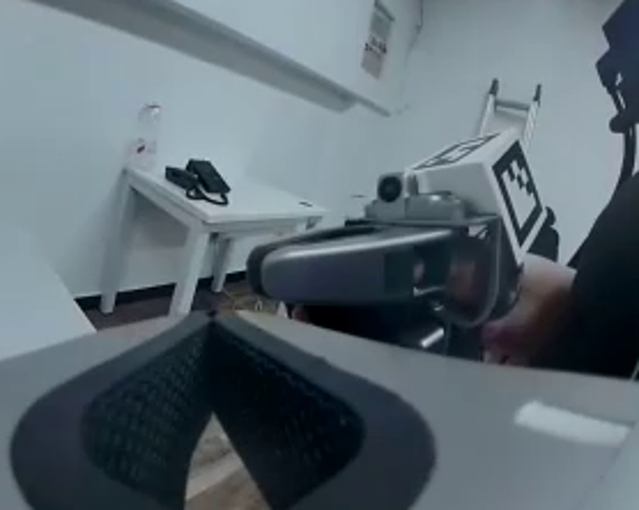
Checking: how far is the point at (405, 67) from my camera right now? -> The point at (405, 67) appears at a camera distance of 282 cm.
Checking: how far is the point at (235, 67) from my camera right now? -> The point at (235, 67) appears at a camera distance of 148 cm.
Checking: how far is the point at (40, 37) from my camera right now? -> The point at (40, 37) appears at a camera distance of 73 cm.
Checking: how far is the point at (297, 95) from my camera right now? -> The point at (297, 95) appears at a camera distance of 195 cm.
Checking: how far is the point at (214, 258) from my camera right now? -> The point at (214, 258) appears at a camera distance of 202 cm.
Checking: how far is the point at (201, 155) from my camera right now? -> The point at (201, 155) appears at a camera distance of 157 cm.
